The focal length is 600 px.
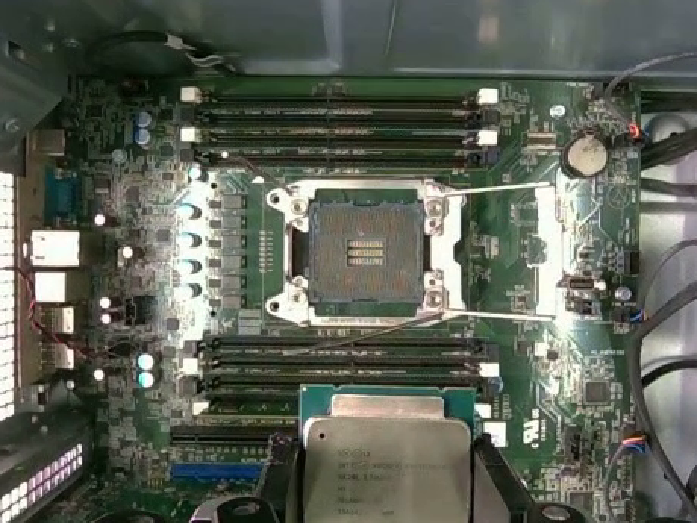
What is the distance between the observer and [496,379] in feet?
0.98

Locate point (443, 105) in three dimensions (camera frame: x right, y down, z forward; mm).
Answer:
(49, -80, 308)

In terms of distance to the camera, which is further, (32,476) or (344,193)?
(344,193)

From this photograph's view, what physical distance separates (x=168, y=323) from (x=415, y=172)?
0.495 feet

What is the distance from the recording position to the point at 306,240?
12.29 inches

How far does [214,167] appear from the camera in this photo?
0.31m

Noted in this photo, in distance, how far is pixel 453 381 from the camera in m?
0.31

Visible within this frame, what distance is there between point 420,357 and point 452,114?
0.415 ft

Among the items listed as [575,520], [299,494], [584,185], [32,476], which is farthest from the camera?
[584,185]

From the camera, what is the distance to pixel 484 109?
29.6 cm

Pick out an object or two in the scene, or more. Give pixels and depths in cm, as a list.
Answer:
- motherboard (555, 382): 31.4 cm
- cpu (382, 491): 15.1 cm

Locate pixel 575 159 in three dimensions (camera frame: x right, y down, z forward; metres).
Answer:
(0.116, -0.052, 0.306)

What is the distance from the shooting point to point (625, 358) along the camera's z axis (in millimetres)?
313

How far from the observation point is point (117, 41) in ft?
0.85

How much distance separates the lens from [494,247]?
31.3 cm

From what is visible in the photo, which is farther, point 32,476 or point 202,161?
point 202,161

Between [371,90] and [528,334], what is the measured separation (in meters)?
0.15

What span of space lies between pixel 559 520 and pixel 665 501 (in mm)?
267
